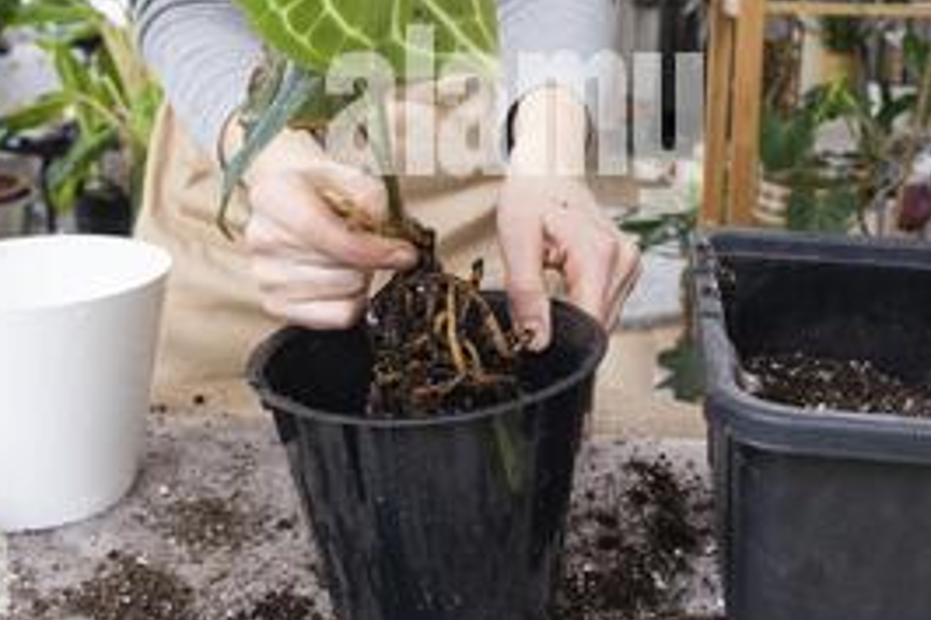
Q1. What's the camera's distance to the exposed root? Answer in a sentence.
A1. Measured from the camera, the exposed root is 60.5 cm away.

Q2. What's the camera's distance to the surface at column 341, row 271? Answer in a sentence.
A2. Measured from the camera, the surface at column 341, row 271 is 62.9 cm away.

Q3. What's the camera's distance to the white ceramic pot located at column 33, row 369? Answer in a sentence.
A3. Measured from the camera, the white ceramic pot located at column 33, row 369 is 64.9 cm away.

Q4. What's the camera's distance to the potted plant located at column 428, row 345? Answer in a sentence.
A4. Measured from the camera, the potted plant located at column 428, row 345 is 60.4 cm away.

